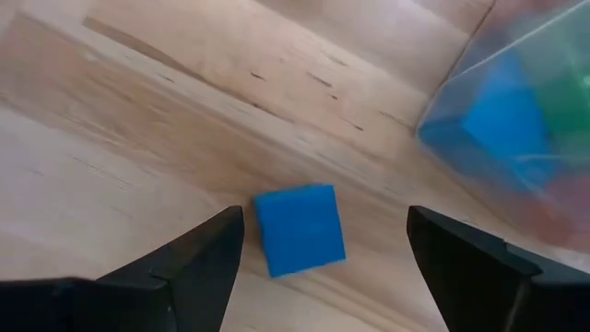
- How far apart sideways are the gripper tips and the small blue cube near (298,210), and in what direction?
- left by 11 millimeters
